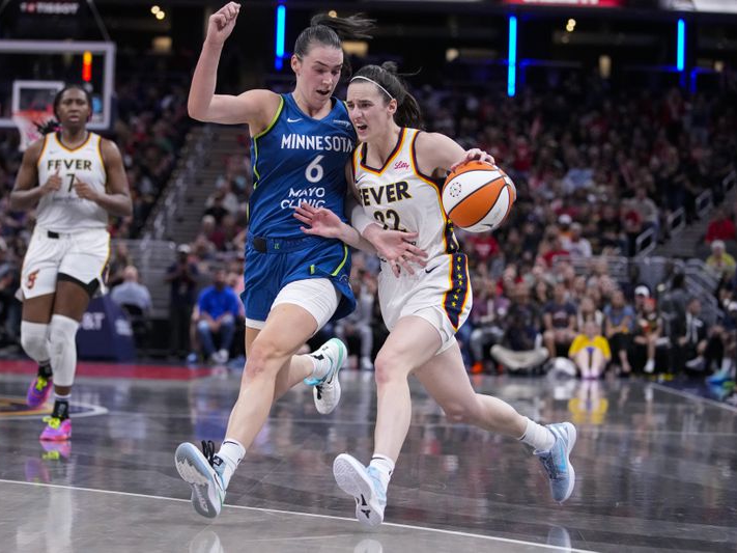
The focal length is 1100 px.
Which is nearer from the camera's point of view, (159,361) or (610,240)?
(159,361)

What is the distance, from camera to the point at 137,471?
20.6ft

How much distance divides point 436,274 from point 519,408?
5.66 metres

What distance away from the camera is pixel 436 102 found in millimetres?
26810

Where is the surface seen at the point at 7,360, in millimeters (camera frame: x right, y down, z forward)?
(-4968, 1156, 15155)

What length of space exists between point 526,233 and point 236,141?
354 inches

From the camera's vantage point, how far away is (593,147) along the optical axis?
2396cm

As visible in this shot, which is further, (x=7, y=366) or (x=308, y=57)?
(x=7, y=366)

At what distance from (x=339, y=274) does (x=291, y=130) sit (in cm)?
75

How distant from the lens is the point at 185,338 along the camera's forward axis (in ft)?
56.4

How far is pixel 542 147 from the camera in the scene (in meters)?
23.9

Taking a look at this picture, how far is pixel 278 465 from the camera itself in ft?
22.0

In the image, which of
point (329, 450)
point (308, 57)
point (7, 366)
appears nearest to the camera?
point (308, 57)

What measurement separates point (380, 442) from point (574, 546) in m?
0.94

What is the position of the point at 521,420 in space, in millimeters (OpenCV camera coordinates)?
(785, 737, 5624)

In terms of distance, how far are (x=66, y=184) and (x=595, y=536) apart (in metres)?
4.45

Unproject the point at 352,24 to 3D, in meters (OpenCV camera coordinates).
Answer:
(-0.08, -1.31, 5.71)

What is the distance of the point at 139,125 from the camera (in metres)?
25.4

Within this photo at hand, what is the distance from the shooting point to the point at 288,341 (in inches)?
199

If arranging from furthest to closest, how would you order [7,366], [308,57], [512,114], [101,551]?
[512,114] > [7,366] > [308,57] > [101,551]

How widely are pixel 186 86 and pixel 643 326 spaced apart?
50.8 feet

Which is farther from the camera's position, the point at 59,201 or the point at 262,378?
the point at 59,201

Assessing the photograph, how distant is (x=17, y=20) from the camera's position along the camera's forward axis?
1754 centimetres
